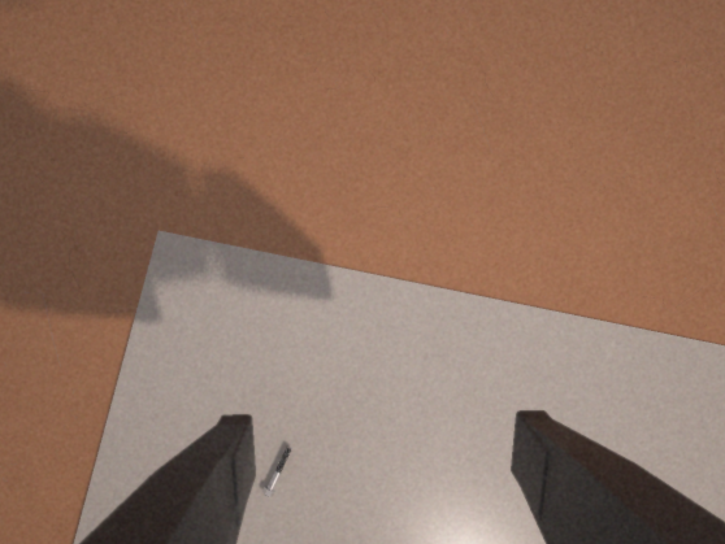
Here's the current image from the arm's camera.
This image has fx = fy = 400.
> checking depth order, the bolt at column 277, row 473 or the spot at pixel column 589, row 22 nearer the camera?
bolt at column 277, row 473
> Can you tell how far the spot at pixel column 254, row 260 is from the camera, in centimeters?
19.7
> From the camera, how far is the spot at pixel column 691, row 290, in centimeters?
25.4
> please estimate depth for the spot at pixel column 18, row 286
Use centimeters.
17.5
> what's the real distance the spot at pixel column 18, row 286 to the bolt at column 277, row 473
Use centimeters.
14.2
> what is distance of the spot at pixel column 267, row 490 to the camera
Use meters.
0.174
